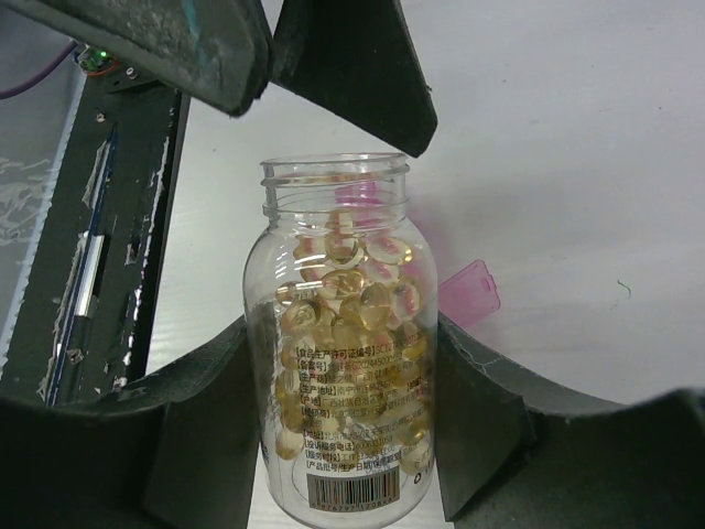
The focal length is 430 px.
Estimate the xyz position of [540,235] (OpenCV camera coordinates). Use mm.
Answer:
(114, -19, 259)

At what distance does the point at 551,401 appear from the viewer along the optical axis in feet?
0.23

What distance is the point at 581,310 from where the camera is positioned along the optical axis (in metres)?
0.24

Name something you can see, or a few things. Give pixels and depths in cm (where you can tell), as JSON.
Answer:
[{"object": "clear round jar", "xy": [343, 365]}, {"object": "box", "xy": [468, 289], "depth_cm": 25.5}]

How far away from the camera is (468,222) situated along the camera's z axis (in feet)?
0.90

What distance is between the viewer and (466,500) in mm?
91

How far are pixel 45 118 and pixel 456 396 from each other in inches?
20.29

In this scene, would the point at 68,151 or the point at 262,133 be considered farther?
the point at 68,151

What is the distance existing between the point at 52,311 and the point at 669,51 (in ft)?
1.58

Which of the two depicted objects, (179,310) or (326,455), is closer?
(326,455)

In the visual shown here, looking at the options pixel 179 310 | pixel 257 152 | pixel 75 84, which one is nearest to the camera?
pixel 179 310

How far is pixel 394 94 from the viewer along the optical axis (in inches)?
5.65

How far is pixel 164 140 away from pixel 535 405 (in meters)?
0.39

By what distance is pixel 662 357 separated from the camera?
21.8 centimetres

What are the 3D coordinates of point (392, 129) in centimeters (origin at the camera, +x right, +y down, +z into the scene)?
(1.4, -4.6, 14.6)

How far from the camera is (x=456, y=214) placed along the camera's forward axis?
27.9cm

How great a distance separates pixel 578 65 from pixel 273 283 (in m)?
0.30

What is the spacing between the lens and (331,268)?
90 mm
